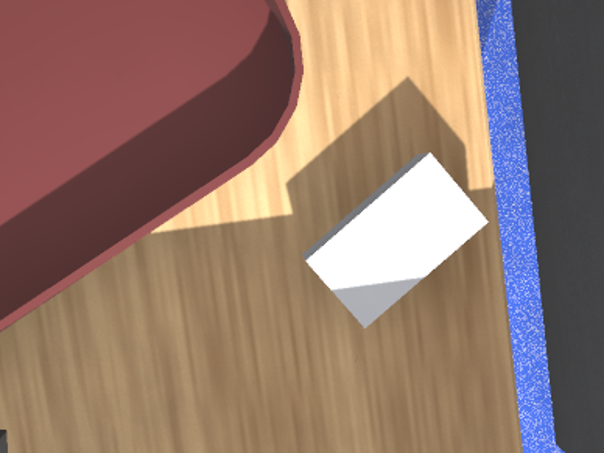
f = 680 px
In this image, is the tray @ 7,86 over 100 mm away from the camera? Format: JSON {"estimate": true}
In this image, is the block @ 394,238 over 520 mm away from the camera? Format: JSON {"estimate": false}
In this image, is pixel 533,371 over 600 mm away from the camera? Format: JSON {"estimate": true}
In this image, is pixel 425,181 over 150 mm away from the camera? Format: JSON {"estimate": true}
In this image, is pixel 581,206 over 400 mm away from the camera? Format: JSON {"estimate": true}
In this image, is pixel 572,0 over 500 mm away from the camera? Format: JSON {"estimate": true}
